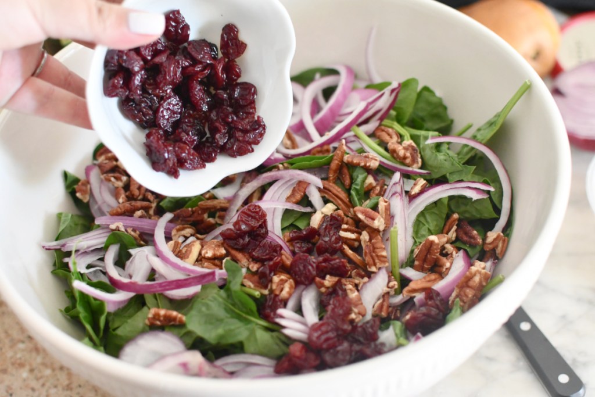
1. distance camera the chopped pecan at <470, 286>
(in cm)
37.6 centimetres from the camera.
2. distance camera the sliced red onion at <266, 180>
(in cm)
43.2 centimetres from the camera.
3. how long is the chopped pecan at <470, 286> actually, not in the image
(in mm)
My estimate is 26 millimetres.
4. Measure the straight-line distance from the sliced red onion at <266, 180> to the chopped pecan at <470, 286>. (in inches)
They're about 5.0 inches apart.
